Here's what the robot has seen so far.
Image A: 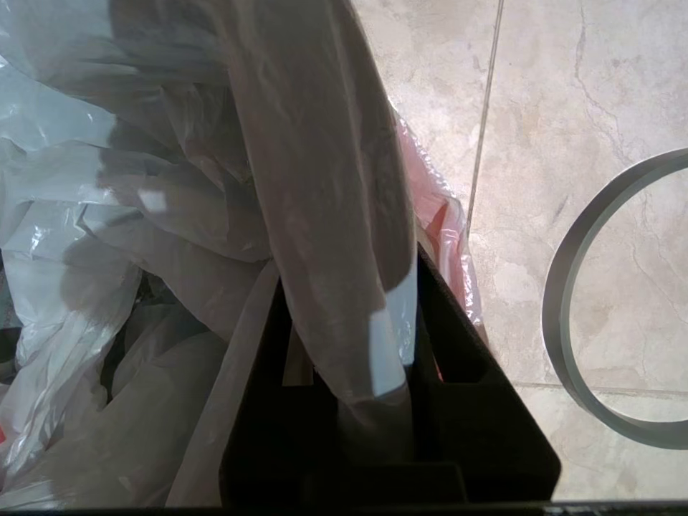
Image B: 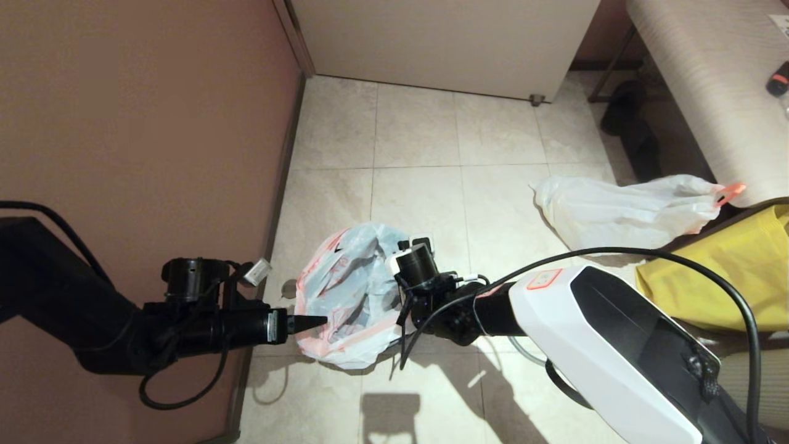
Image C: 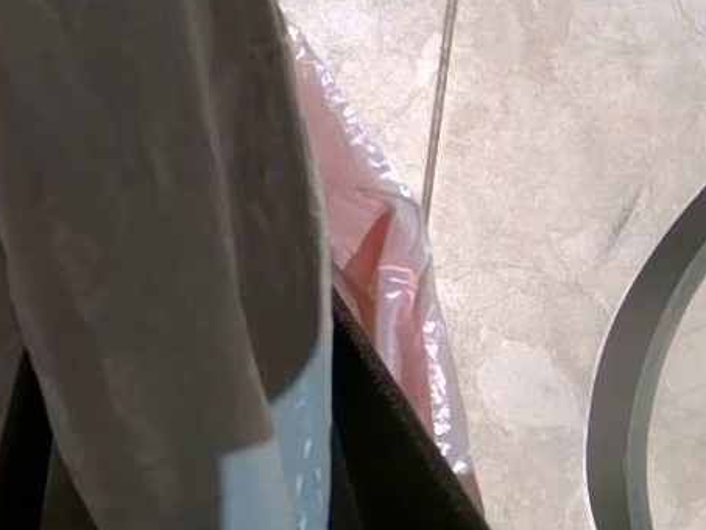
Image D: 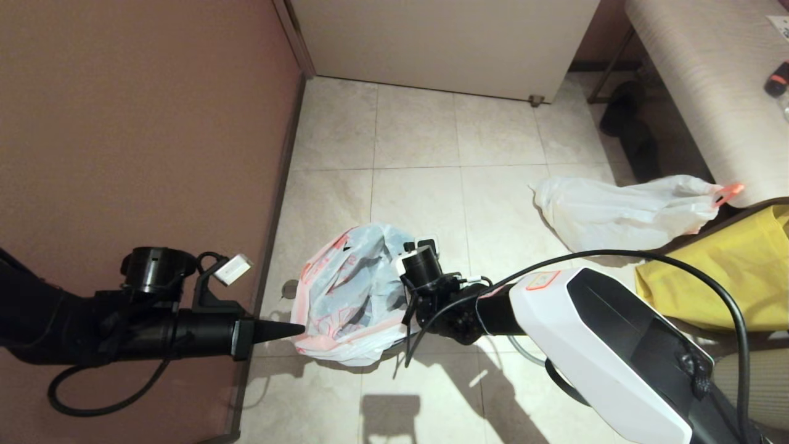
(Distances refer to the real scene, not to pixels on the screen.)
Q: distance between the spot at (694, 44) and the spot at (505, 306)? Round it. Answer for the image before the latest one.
The real-world distance between the spot at (694, 44) and the spot at (505, 306) is approximately 4 inches.
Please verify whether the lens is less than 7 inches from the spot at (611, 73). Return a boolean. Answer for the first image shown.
False
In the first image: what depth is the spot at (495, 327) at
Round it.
Relative to the camera, the spot at (495, 327) sits at a depth of 13 inches.
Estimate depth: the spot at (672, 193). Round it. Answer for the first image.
The spot at (672, 193) appears at a camera distance of 13 inches.
